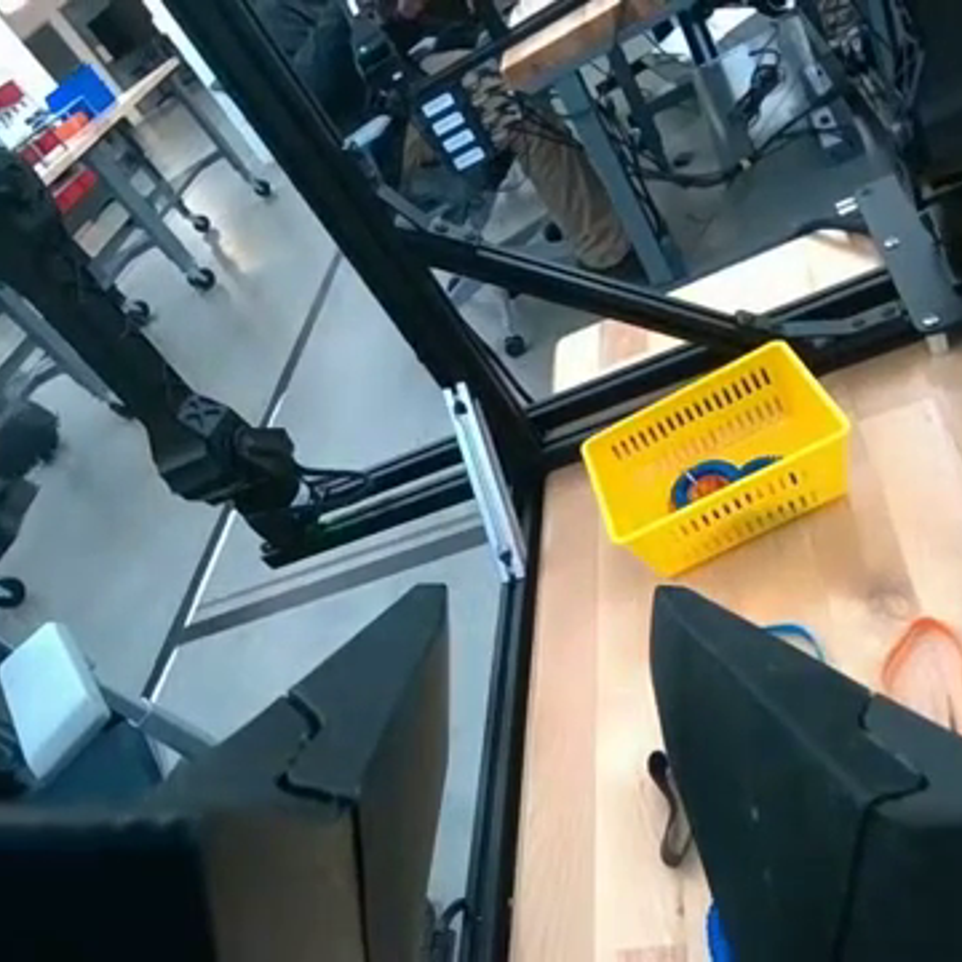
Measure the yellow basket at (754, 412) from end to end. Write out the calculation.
Real size ≈ 15.6 cm
Edges: (604, 520), (836, 404)
Apparent size = sqrt((836 - 604)^2 + (520 - 404)^2) = 259 px
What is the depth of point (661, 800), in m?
0.454
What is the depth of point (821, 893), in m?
0.066
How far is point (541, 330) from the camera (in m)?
2.509
